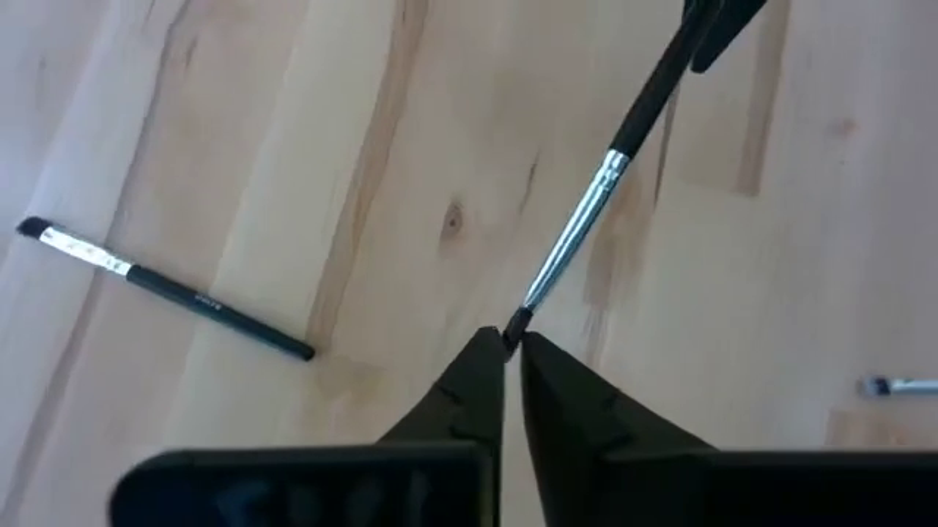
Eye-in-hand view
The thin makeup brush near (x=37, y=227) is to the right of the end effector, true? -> No.
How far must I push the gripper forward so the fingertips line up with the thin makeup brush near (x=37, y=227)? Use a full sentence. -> Along where the gripper points, the separation between its tips and the thin makeup brush near (x=37, y=227) is 9.2 cm.
